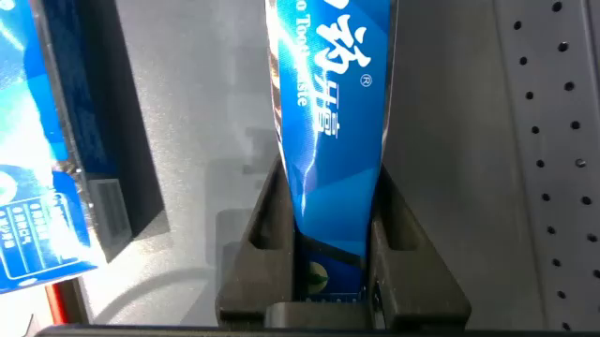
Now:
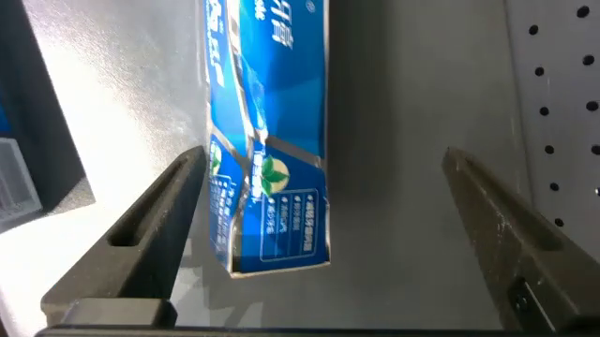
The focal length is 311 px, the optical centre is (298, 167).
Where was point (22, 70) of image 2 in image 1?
[125, 124]
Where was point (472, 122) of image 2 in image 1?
[478, 170]
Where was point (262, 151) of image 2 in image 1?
moved
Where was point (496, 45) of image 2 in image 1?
[498, 106]
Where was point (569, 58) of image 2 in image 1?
[559, 121]
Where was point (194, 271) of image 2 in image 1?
hidden
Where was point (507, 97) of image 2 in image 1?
[508, 150]
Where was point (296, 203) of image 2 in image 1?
moved
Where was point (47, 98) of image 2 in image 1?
[141, 146]
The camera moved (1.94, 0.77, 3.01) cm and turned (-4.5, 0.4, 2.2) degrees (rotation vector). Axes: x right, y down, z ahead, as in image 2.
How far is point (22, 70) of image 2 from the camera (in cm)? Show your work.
In image 1: (125, 124)
Lens distortion: small
With the camera's turn undone = (125, 124) rotated by (4.5, -0.4, -2.2) degrees = (118, 105)
Shift in x = 118 - 22 = 96 px
Pixels from centre = 118 - 298 = -180 px
Depth = (focal length × move right - pixels from centre × move ahead) / shift = (311 × 1.94 - (-180) × 3.01) / 96 = (603.34 - (-541.8)) / 96 = 1145.14 / 96 = 11.9 cm
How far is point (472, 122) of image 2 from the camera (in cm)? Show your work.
In image 1: (478, 170)
Lens distortion: small
With the camera's turn undone = (478, 170) rotated by (4.5, -0.4, -2.2) degrees = (475, 139)
Shift in y = 139 - 122 = 17 px
Pixels from centre = 139 - 167 = -28 px
Depth = (focal length × move down - pixels from centre × move ahead) / shift = (311 × 0.77 - (-28) × 3.01) / 17 = (239.47 - (-84.28)) / 17 = 323.75 / 17 = 19.0 cm
